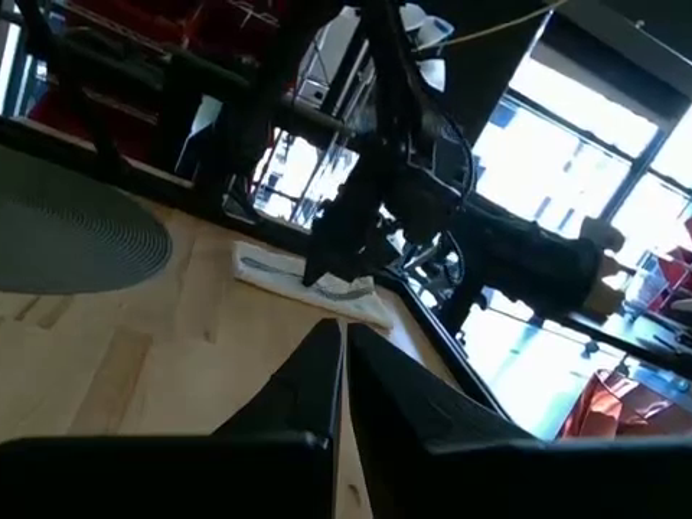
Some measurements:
1. Check if the spot at column 581, row 189 is closer to camera than the spot at column 5, row 162. Answer yes or no.
no
2. Is the distance from the camera to the spot at column 599, row 175 greater than the distance to the spot at column 388, row 232? Answer yes or no.
yes
3. If I'm looking through this camera, how far away is the spot at column 290, row 110?
109.4 centimetres
4. Calculate the distance from the spot at column 599, row 175 to the spot at column 388, row 232.
370.2 centimetres
5. What's the spatial distance between the spot at column 5, row 162 and the spot at column 16, row 307?
34.5 centimetres
6. More than 30 centimetres between the camera and the spot at column 211, row 267? Answer yes or no.
yes
7. Estimate depth: the spot at column 16, row 307.
34.6 centimetres
